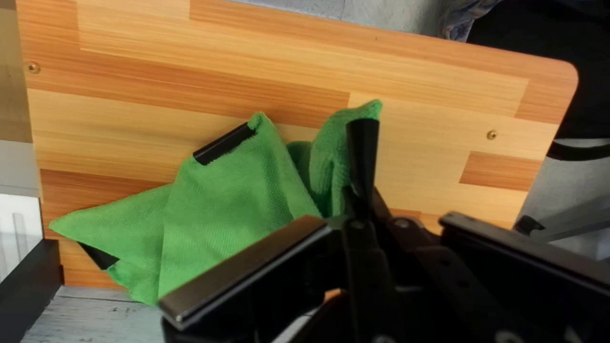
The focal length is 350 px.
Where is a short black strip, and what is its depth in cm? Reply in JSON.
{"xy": [221, 146], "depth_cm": 26.2}
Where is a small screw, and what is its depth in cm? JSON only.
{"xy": [32, 67], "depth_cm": 23.8}
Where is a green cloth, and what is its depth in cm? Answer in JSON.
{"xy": [181, 225], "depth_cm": 26.8}
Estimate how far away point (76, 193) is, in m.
0.276
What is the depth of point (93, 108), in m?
0.251
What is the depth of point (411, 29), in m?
0.757
